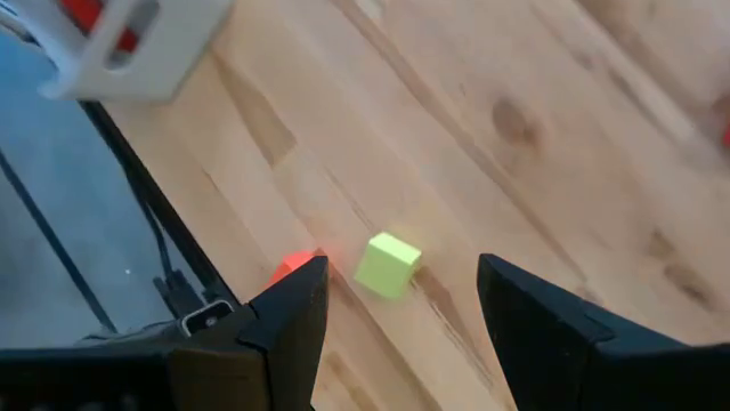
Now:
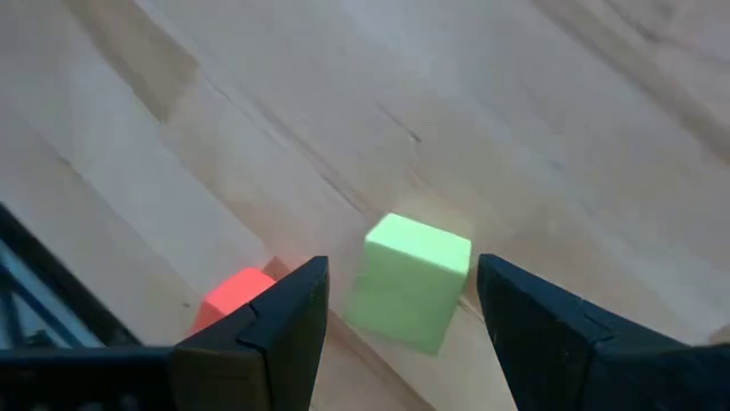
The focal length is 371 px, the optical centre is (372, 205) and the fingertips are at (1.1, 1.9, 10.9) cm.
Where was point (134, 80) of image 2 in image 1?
[260, 143]
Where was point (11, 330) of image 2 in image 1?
[164, 265]
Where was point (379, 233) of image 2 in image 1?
[376, 241]
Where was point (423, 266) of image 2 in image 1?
[396, 261]
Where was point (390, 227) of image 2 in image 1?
[382, 239]
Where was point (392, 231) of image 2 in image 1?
[383, 241]
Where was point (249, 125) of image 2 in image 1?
[319, 177]
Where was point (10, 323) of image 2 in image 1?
[164, 261]
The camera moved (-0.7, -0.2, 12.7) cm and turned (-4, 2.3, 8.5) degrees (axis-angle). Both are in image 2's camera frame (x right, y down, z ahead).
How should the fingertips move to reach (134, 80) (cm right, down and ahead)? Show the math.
In image 1: (260, 143)
Lens distortion: small
Without the rotation = (260, 143) rotated by (4, -2.3, -8.5) degrees = (232, 134)
Shift in x = 232 - 134 = 98 px
Pixels from centre = 232 - 372 = -140 px
Depth = (focal length * move right - pixels from centre * move ahead) / shift = (371 * (-0.7) - (-140) * 12.7) / 98 = (-259.7 - (-1778)) / 98 = 1518.3 / 98 = 15.5 cm
Right of the camera: about -10.1 cm
Down from the camera: about -5.3 cm
From the fingertips = (right, down, depth) - fingertips = (-10.1, -5.3, 15.5) - (1.1, 1.9, 10.9) = (-11.2, -7.2, 4.6) cm
Between the fingers? no
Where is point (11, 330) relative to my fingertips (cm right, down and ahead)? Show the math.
In image 1: (164, 265)
Lens distortion: small
Without the rotation = (164, 265) rotated by (4, -2.3, -8.5) degrees = (156, 271)
Shift in x = 156 - 11 = 145 px
Pixels from centre = 156 - 372 = -216 px
Depth = (focal length * move right - pixels from centre * move ahead) / shift = (371 * (-0.7) - (-216) * 12.7) / 145 = (-259.7 - (-2743.2)) / 145 = 2483.5 / 145 = 17.1 cm
Right of the camera: about -16.8 cm
Down from the camera: about 5.8 cm
From the fingertips = (right, down, depth) - fingertips = (-16.8, 5.8, 17.1) - (1.1, 1.9, 10.9) = (-17.9, 3.9, 6.2) cm
Between the fingers? no
